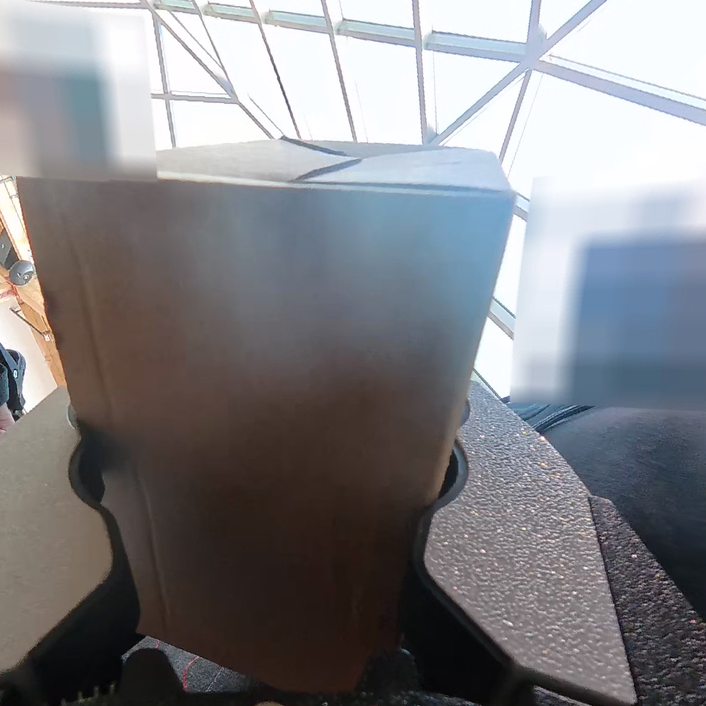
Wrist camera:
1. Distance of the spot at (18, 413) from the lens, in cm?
33.5 centimeters.
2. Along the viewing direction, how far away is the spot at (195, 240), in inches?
2.9 inches.
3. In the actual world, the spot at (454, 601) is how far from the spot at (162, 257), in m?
0.068 meters.
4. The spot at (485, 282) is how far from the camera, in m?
0.072 meters.
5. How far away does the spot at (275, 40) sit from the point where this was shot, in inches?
193.4 inches.
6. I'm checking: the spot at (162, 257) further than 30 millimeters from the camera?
Yes.
